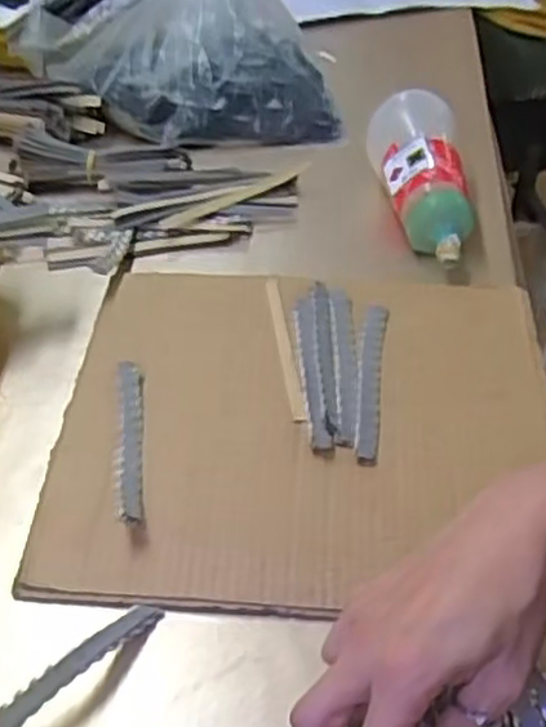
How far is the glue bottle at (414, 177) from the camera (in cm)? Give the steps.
Edges: (407, 89), (447, 265)
True size ≈ 12.9 cm
Size in the image = √((447 − 407)² + (265 − 89)²) = 180 px
Focal length ≈ 830 px
Depth = focal length × true size / size in the image = 830 × 12.9 / 180 = 59.5 cm
